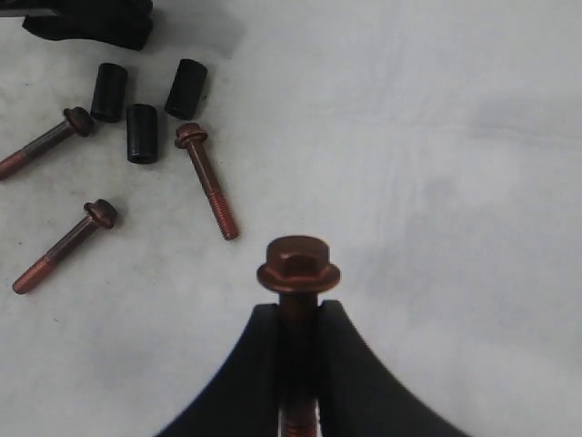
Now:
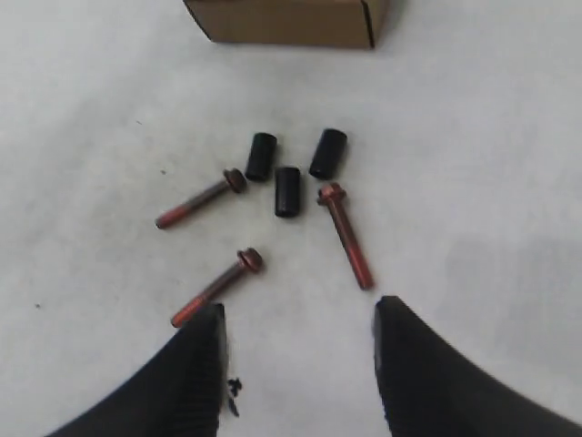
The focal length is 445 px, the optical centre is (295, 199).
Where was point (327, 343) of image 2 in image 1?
[191, 296]
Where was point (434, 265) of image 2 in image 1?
[300, 206]
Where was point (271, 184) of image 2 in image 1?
[122, 125]
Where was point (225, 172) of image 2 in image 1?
[67, 112]
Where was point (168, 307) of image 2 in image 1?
[10, 271]
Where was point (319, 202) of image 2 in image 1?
[178, 145]
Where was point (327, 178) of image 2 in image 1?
[187, 117]
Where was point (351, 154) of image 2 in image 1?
[213, 87]
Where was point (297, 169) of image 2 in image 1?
[152, 107]
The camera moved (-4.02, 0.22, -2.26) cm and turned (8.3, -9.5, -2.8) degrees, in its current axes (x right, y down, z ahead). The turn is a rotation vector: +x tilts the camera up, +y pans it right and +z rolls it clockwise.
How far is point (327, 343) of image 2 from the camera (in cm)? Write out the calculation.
Match in image 1: (191, 296)
Lens distortion: small
With the camera's turn undone = (191, 296) rotated by (-8.3, 9.5, 2.8) degrees = (258, 359)
Shift in x = 258 - 327 = -69 px
Pixels from centre = 258 - 295 = -37 px
Depth = (focal length * move right - pixels from centre * move ahead) / shift = (445 * (-4.02) - (-37) * (-2.26)) / (-69) = (-1788.9 - 83.62) / (-69) = -1872.52 / (-69) = 27.1 cm
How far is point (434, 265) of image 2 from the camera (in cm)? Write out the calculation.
Match in image 1: (300, 206)
Lens distortion: small
With the camera's turn undone = (300, 206) rotated by (-8.3, 9.5, 2.8) degrees = (373, 274)
Shift in x = 373 - 434 = -61 px
Pixels from centre = 373 - 295 = 78 px
Depth = (focal length * move right - pixels from centre * move ahead) / shift = (445 * (-4.02) - 78 * (-2.26)) / (-61) = (-1788.9 - (-176.28)) / (-61) = -1612.62 / (-61) = 26.4 cm
